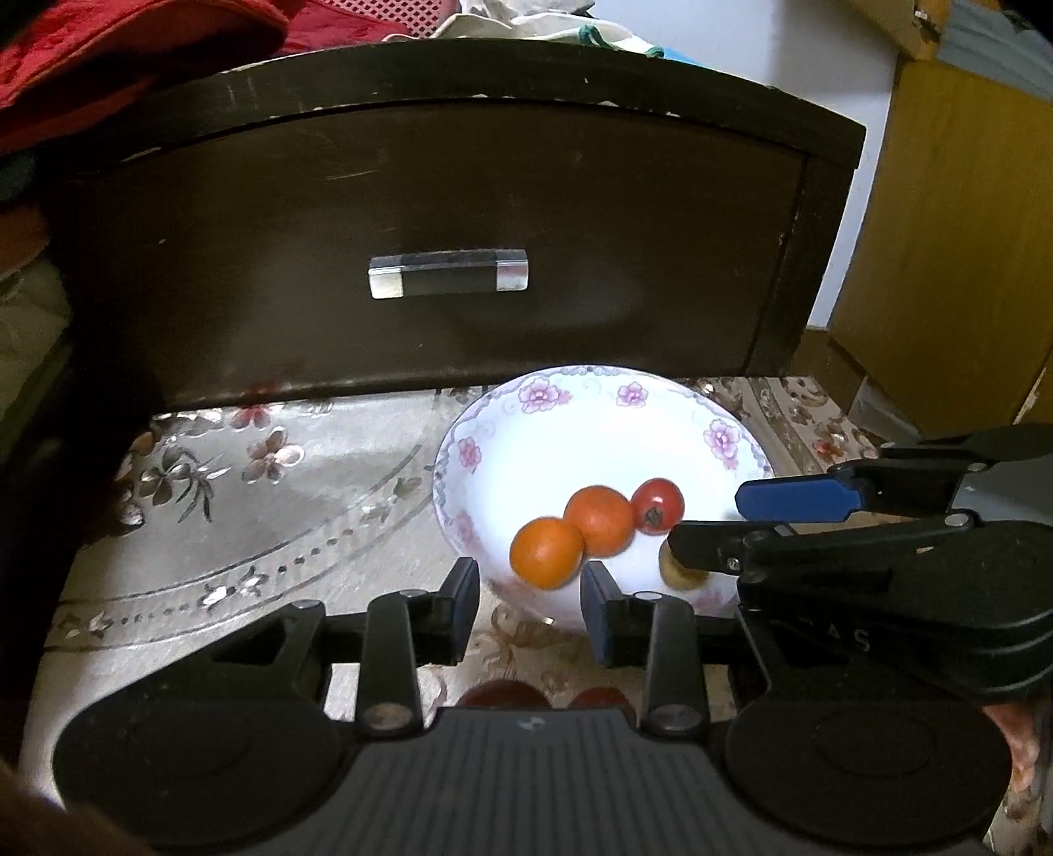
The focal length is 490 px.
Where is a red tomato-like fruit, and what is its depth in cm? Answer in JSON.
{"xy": [656, 505], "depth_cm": 23.7}
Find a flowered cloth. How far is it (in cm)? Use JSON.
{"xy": [250, 500], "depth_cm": 25.8}
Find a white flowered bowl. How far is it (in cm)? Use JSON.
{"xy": [572, 421], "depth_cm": 30.3}
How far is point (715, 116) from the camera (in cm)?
21.8
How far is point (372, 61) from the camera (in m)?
0.176
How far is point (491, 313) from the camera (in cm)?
29.9
